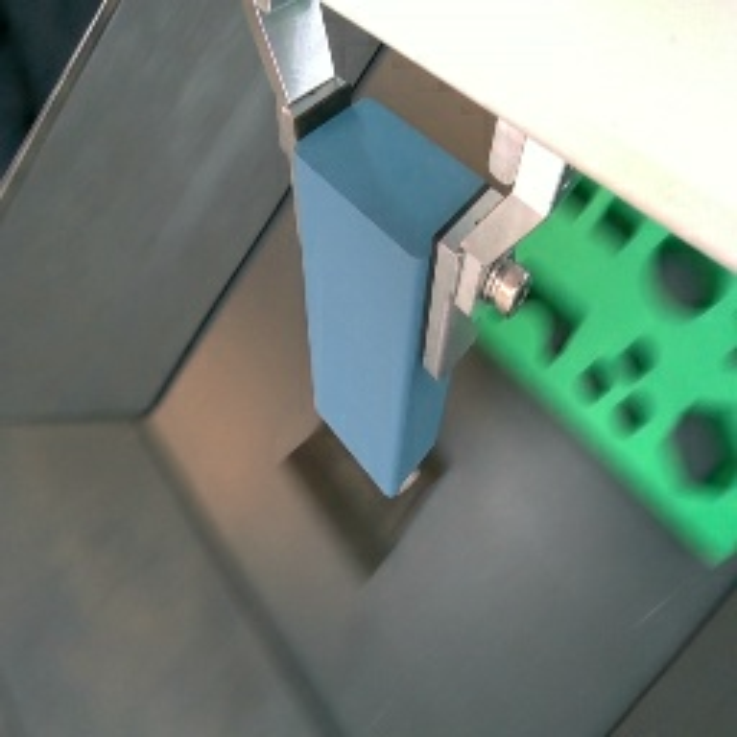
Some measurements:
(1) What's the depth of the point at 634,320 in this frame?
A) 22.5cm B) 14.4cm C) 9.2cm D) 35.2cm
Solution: D
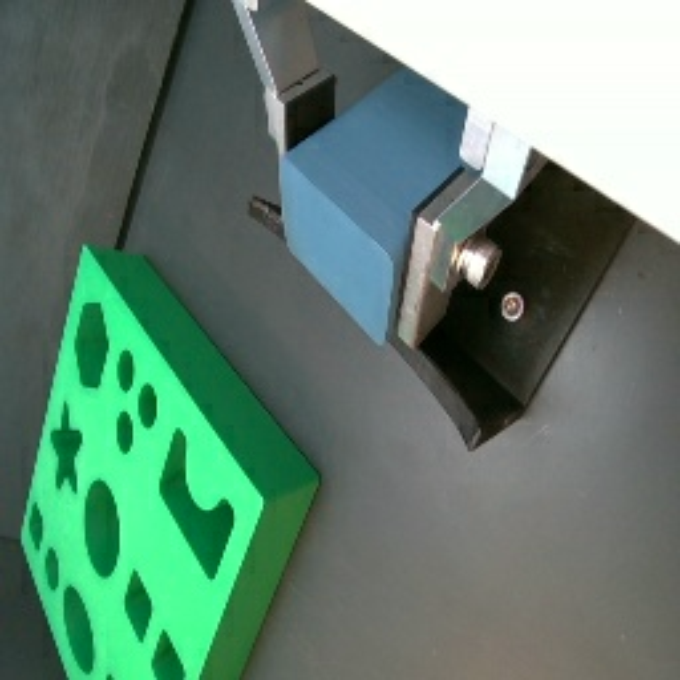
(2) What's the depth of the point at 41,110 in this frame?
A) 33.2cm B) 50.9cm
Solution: A
